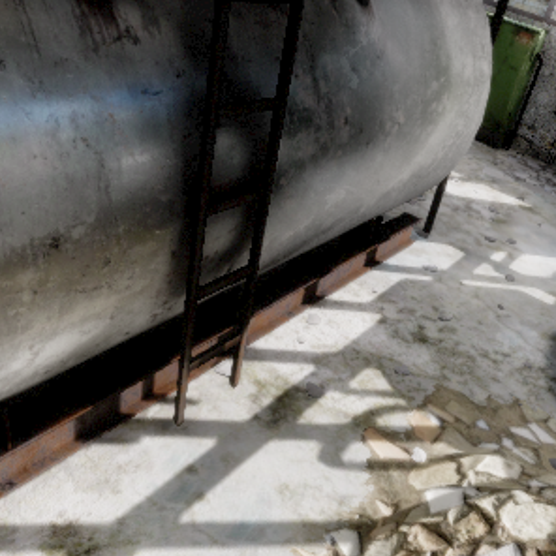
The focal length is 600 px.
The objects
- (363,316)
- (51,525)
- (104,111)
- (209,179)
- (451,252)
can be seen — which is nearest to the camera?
(104,111)

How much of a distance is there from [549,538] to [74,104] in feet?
11.6

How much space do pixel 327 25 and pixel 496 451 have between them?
11.8 feet

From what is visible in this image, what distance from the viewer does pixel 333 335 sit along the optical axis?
6154 mm

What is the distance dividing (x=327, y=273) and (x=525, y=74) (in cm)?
834

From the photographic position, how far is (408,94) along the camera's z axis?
17.7 ft

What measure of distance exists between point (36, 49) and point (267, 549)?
3.22 metres

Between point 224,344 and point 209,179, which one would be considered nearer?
point 209,179

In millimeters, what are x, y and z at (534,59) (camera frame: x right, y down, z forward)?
(5360, -4531, 12011)

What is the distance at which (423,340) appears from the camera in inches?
249

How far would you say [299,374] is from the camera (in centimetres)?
556

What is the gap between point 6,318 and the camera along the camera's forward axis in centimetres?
306

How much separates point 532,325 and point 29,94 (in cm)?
602

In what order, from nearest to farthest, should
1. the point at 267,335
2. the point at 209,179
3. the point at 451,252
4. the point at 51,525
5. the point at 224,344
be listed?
the point at 209,179 → the point at 51,525 → the point at 224,344 → the point at 267,335 → the point at 451,252

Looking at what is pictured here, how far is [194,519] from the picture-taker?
13.6ft

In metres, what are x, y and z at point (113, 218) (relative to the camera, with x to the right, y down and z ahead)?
(-0.83, -0.30, 3.27)

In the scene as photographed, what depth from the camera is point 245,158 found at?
3.91 m

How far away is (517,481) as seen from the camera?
164 inches

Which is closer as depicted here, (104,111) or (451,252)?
(104,111)

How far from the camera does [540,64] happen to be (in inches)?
470

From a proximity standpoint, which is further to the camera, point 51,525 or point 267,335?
point 267,335

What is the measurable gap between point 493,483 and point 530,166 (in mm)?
9769

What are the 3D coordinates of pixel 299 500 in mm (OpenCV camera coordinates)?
(182, 1640, 4382)
